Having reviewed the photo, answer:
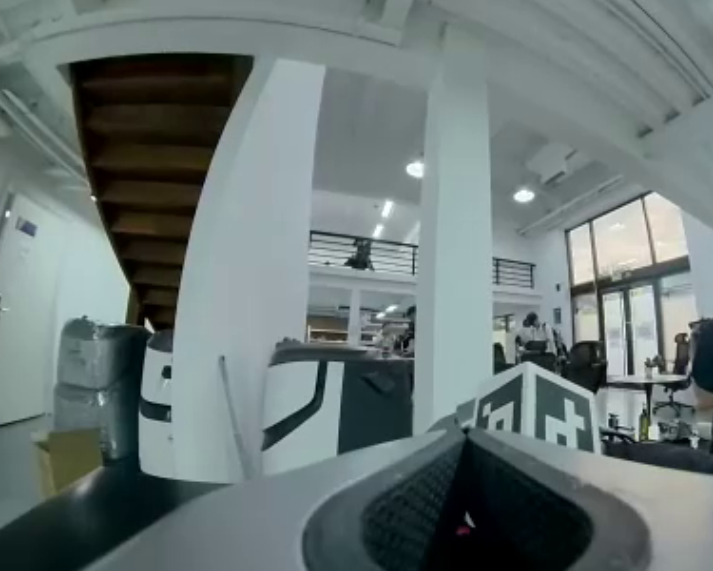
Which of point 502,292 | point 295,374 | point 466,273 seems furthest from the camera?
point 502,292

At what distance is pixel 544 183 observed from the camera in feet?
16.226

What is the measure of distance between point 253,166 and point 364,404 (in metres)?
1.218

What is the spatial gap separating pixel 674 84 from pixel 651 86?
15.4cm

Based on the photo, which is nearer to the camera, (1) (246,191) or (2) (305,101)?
(1) (246,191)

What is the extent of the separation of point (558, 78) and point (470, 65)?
2.113ft

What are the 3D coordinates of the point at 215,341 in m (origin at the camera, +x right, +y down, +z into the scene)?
(-0.575, 0.219, 1.185)

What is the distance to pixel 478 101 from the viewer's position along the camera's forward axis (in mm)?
1060

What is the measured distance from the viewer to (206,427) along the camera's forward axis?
1.070 meters

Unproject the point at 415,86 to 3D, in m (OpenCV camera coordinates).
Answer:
(0.237, -1.026, 1.300)

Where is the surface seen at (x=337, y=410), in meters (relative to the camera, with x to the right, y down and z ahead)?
(-0.103, 0.538, 1.238)

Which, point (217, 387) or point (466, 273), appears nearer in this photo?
point (466, 273)

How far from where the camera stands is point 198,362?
108.4 centimetres

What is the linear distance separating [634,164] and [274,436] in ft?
9.018

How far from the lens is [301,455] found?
3.942 ft

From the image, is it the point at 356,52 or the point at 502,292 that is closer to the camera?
the point at 356,52

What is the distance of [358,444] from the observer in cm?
120.1

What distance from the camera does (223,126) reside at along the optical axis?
5.533ft

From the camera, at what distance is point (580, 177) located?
455.0cm

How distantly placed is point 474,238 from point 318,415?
984 millimetres

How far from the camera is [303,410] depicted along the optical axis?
4.100 feet

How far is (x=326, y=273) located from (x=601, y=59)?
6175mm

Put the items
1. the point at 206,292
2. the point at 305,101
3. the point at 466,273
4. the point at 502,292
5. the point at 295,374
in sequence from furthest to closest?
1. the point at 502,292
2. the point at 305,101
3. the point at 295,374
4. the point at 206,292
5. the point at 466,273
